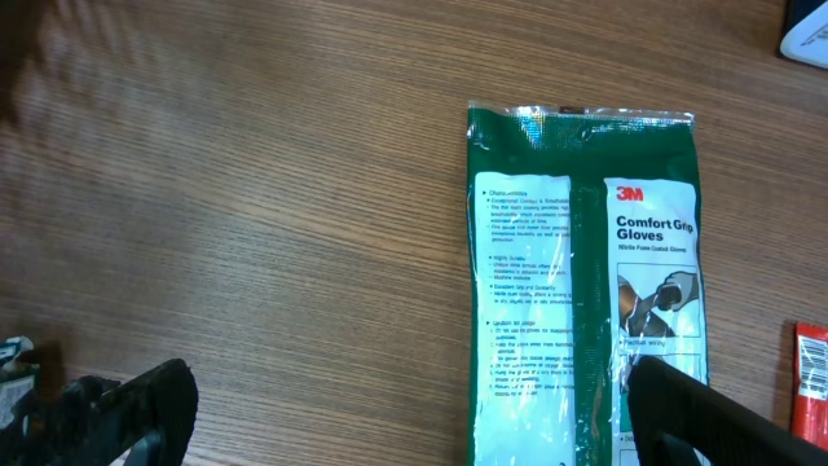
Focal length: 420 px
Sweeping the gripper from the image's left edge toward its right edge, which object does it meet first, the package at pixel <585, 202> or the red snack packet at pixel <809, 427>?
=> The package.
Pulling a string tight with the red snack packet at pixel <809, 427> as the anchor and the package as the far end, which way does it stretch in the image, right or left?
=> Left.
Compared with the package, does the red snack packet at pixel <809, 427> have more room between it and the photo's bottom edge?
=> No.
